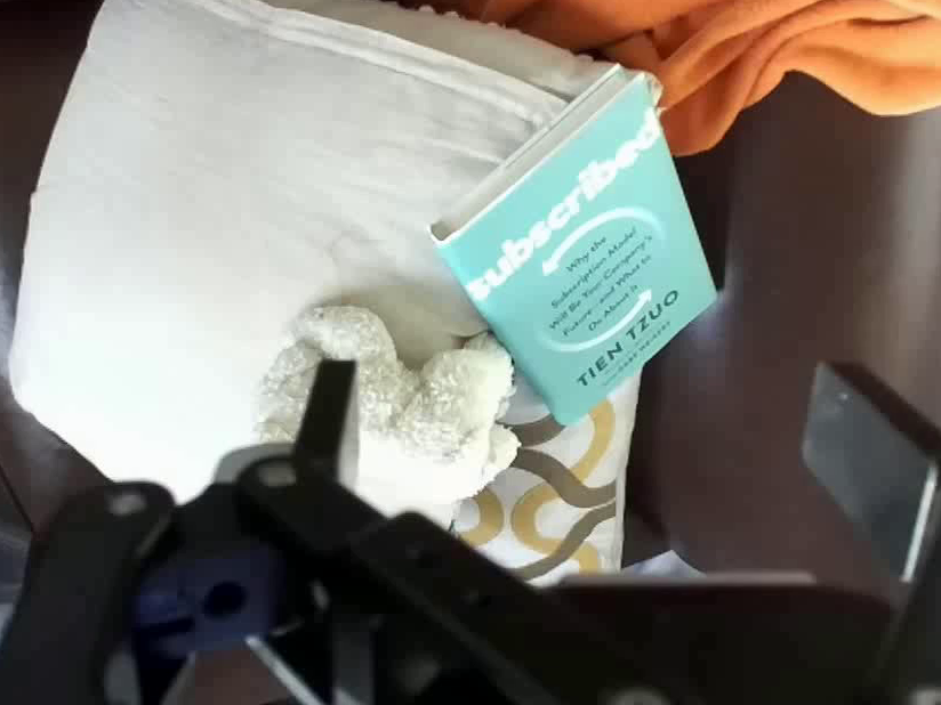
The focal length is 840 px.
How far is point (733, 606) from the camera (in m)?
0.092
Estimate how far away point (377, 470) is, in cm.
51.3
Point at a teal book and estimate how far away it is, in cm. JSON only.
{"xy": [564, 241], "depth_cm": 53.4}
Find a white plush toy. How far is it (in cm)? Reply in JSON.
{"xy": [437, 446], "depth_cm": 49.4}
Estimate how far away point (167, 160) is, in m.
0.631
